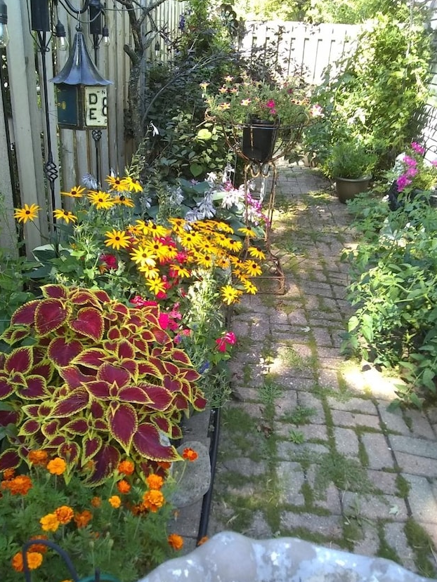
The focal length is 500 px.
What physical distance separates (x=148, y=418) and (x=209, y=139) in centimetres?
309

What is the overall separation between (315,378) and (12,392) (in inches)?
68.8

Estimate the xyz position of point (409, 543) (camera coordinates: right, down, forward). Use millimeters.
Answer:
(752, 993, 1978)

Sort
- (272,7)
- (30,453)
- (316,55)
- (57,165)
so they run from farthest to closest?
(272,7) > (316,55) > (57,165) > (30,453)

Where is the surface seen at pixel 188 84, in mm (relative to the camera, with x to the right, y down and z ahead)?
(-263, -1819, 4409)

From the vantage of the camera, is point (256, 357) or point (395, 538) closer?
point (395, 538)

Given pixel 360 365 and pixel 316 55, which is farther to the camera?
pixel 316 55

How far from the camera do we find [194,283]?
8.13 ft

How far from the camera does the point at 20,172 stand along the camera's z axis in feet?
8.52

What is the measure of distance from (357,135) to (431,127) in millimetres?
899

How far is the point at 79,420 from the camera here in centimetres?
167

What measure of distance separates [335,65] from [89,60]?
5842 millimetres

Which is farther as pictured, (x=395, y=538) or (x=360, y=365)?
(x=360, y=365)

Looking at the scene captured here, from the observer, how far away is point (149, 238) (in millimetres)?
2460

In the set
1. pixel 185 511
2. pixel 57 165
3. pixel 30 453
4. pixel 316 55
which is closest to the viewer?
pixel 30 453

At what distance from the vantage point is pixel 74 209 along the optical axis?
8.46ft

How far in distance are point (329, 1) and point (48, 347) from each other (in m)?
13.8

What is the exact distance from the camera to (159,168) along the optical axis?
13.8ft

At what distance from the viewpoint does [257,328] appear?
3367 mm

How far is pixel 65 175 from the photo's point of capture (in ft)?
10.1

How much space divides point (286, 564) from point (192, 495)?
1085 mm

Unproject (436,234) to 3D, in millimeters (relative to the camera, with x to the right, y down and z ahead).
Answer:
(1203, -310, 2771)

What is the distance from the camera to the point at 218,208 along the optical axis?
146 inches
